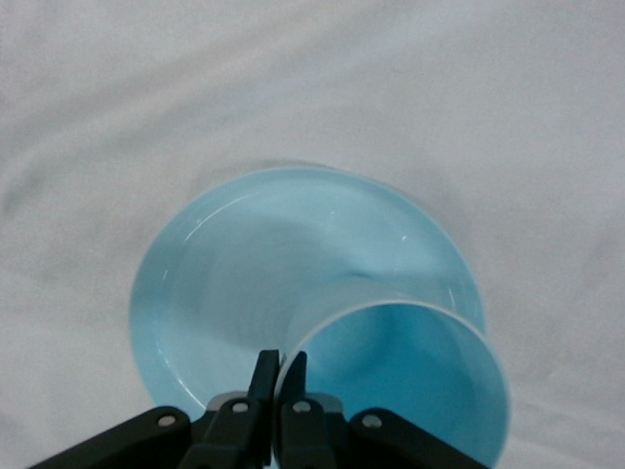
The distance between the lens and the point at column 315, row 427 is 10.8 cm.
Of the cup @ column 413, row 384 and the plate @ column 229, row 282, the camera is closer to the cup.
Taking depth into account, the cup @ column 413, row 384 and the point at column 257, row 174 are 12.3 cm apart.
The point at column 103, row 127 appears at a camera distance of 21.4 cm.
